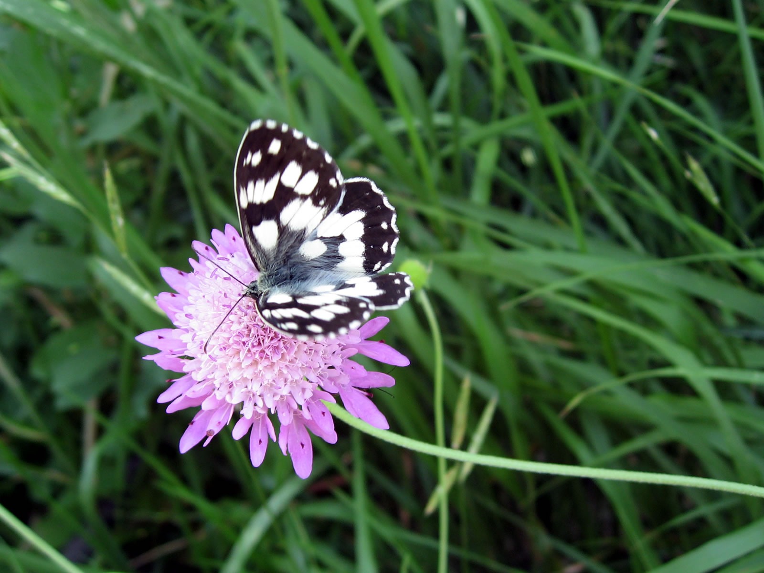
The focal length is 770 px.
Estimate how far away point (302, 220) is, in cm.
12.0
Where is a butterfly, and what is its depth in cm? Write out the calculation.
Position in the image: (313, 235)
Edges: (257, 121), (357, 327)
Size in the image = √((357 − 257)² + (327 − 121)²) = 229 px
Physical size ≈ 3.4 cm
Depth = focal length × physical size / size in the image = 770 × 3.4 / 229 = 11.4 cm
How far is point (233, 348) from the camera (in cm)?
11.0
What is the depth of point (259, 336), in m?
0.111
